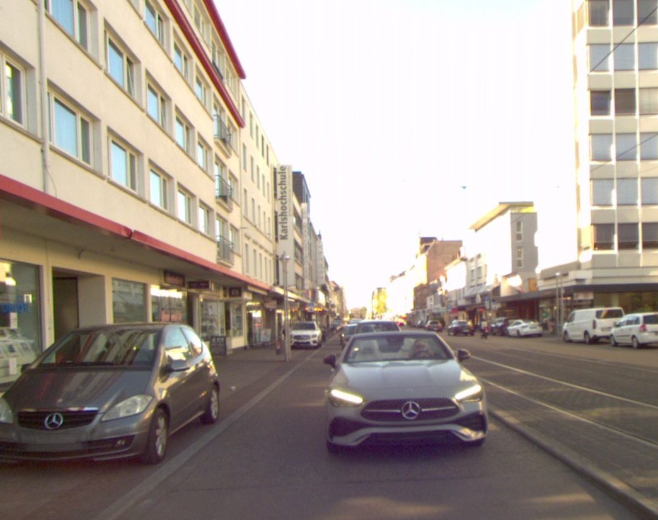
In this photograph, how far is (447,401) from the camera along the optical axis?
19.7 ft

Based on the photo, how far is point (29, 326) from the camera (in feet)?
39.8

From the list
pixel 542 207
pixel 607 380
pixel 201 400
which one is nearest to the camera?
pixel 201 400

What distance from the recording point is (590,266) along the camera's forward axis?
40095mm

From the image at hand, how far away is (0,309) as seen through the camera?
40.8 ft

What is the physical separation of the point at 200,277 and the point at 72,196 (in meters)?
8.89

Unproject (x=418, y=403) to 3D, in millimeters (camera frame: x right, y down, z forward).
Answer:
(923, 1462, 5612)

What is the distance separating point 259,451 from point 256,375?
10610mm

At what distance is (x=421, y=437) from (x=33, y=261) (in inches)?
376

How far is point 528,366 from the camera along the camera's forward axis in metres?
16.2

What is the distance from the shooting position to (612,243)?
4468 centimetres

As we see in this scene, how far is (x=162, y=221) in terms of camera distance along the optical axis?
19.9 m

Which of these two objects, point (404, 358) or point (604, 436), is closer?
point (604, 436)

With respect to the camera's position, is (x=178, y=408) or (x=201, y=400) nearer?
(x=178, y=408)

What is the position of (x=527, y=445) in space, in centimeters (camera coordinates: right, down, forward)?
(240, 224, 650)

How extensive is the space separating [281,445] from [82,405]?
2713 mm

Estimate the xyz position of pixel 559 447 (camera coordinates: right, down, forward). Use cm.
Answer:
(271, 219, 627)

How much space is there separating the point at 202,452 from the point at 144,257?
8.73 m

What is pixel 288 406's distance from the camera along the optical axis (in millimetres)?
11438

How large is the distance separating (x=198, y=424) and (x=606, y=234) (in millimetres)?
38706

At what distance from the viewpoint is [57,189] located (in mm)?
13182

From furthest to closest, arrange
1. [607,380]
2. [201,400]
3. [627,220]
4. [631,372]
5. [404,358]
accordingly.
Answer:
[627,220] → [631,372] → [607,380] → [404,358] → [201,400]

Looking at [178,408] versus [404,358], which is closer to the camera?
[178,408]
